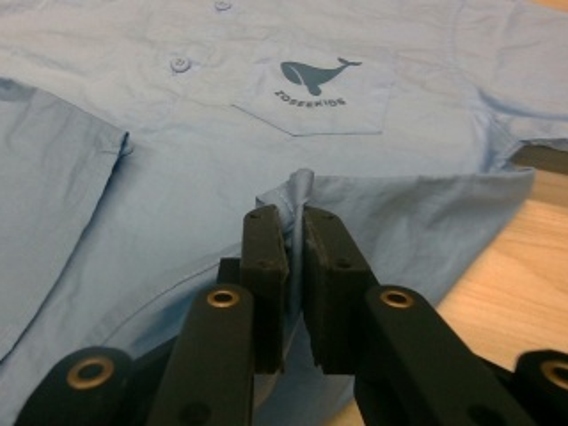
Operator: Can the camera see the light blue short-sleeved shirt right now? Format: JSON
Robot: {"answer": true}
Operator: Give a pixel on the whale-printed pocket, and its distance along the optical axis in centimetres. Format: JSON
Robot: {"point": [318, 84], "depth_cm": 23.5}
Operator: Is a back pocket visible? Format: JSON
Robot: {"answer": false}
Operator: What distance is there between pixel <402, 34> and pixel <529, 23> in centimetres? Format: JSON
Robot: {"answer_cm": 9.3}
